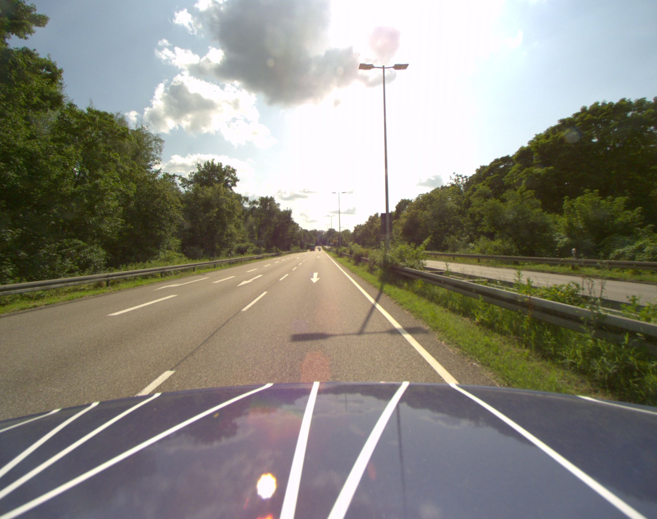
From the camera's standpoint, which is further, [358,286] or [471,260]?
[471,260]

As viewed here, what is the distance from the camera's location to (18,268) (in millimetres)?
11204

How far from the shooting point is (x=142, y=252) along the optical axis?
788 inches

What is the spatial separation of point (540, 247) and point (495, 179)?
29.5 metres

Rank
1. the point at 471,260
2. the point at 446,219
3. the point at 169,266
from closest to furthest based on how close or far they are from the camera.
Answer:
the point at 169,266 < the point at 471,260 < the point at 446,219

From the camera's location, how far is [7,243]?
994 centimetres

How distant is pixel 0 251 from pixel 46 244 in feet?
6.41

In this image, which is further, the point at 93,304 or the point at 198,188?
the point at 198,188

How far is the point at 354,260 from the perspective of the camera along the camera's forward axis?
2058cm

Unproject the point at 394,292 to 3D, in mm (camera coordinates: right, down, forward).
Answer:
(2080, 1053, 8618)

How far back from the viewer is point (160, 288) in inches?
496

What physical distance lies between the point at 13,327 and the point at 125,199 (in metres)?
16.0

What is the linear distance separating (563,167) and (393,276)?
32153 mm

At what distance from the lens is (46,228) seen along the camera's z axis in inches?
479

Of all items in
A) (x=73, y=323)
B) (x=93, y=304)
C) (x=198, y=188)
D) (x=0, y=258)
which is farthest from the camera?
(x=198, y=188)

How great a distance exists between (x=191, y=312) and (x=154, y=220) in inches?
629

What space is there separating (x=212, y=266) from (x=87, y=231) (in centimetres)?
925

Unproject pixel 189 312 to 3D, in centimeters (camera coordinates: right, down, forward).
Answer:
(-391, 148, 729)

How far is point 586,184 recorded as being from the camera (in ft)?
91.7

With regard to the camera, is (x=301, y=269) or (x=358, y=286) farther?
(x=301, y=269)

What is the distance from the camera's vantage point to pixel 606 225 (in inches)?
709

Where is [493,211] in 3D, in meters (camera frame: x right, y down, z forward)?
(13.92, -4.06, 22.88)

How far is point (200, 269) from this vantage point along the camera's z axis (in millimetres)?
22313
